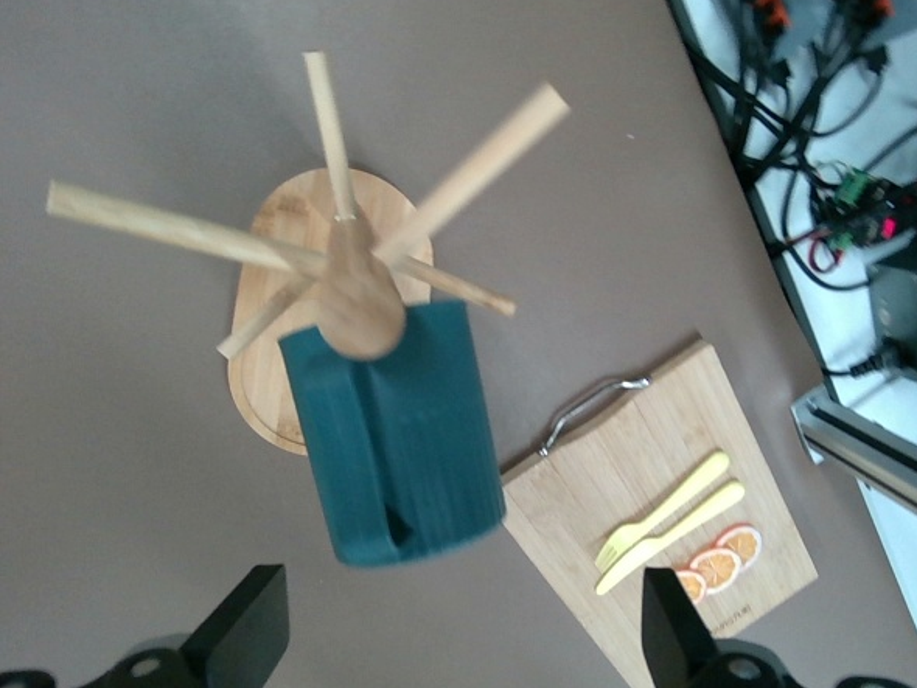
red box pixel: not found
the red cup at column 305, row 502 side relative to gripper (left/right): red cup not found
